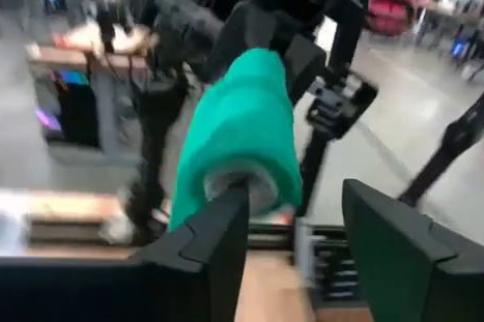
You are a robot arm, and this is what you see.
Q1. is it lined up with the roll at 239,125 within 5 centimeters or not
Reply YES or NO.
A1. YES

